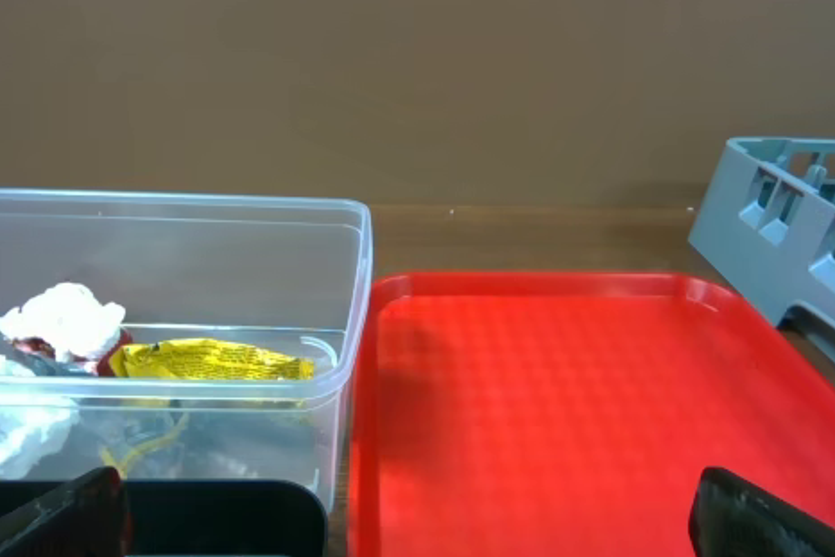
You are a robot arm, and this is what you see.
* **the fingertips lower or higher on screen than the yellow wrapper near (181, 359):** lower
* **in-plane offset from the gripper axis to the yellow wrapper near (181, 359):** left 5.0 in; down 4.0 in
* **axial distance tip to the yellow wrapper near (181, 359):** 7.8 in
